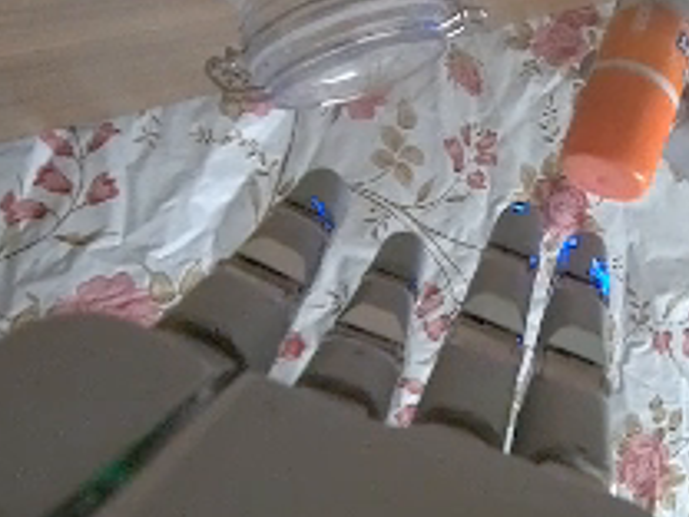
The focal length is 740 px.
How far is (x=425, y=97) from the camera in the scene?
25.86 inches

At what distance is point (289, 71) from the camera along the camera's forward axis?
0.27 meters

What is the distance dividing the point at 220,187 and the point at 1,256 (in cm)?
15.1

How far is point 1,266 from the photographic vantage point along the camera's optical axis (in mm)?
584

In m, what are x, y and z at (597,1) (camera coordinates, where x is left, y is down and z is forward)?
(-0.251, -0.235, 0.692)

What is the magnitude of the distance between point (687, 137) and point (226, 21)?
0.31 meters

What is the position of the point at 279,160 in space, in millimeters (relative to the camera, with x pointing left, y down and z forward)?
(45, -74, 631)

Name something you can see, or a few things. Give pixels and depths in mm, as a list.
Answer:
- glue stick (640, 28): 195 mm

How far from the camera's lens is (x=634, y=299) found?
66.1cm

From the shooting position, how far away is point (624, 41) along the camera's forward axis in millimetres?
197

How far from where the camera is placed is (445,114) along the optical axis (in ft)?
2.16

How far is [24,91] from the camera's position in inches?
19.39

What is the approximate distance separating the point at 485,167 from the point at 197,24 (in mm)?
291

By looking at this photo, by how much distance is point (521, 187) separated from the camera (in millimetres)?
657

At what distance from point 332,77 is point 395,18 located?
3.4 centimetres
